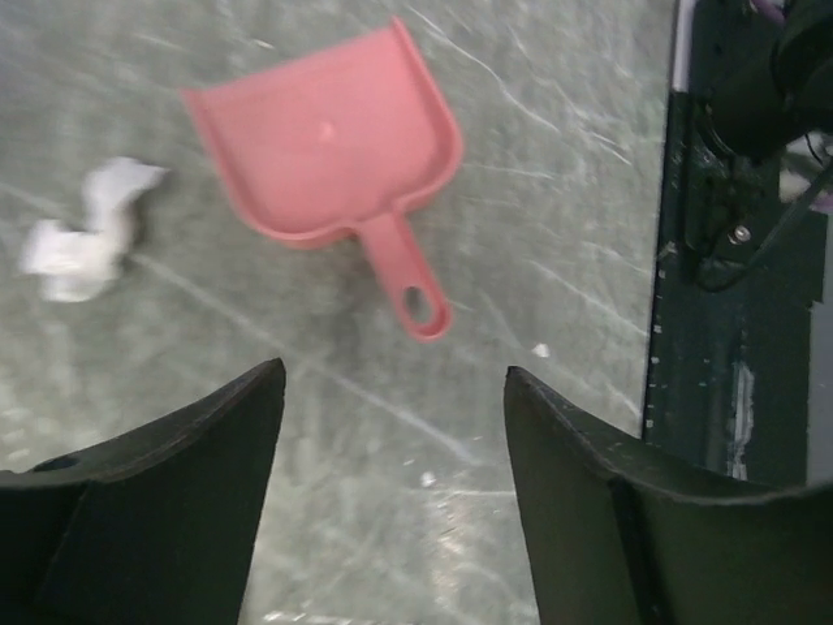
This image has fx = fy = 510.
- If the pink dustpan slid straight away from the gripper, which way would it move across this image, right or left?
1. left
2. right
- 1
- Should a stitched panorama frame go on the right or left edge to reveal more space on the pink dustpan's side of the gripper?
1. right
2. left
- 2
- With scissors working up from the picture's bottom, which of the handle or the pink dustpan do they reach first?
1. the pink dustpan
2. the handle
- 2
